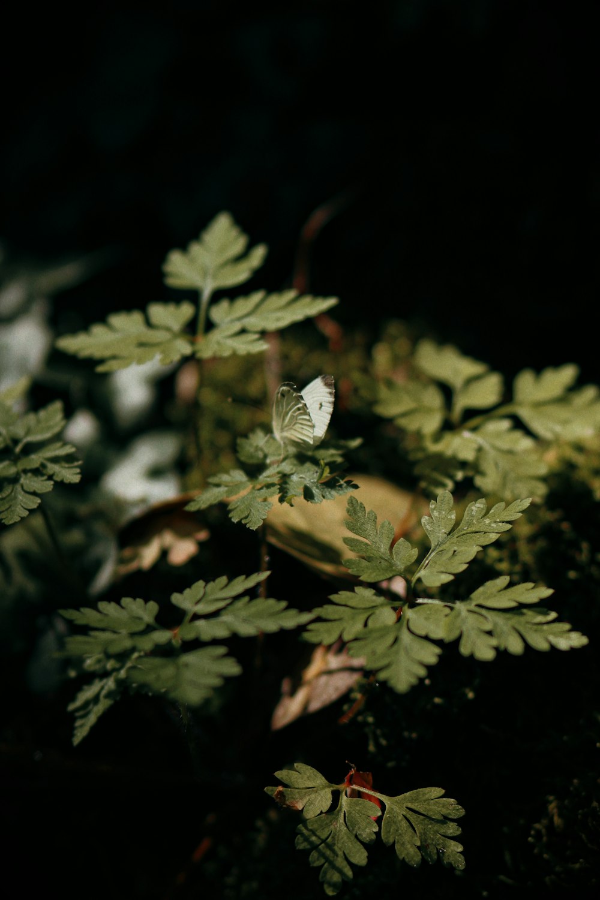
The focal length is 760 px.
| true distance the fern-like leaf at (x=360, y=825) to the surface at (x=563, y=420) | 16.2 cm. |
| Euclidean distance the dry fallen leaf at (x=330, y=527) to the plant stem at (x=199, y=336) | 8.5 cm. |
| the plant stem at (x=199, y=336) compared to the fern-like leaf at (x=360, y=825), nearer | The fern-like leaf. |
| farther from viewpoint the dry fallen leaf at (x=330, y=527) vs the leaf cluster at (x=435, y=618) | The dry fallen leaf. |
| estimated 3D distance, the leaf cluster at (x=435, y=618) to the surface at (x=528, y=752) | 7.9 cm. |
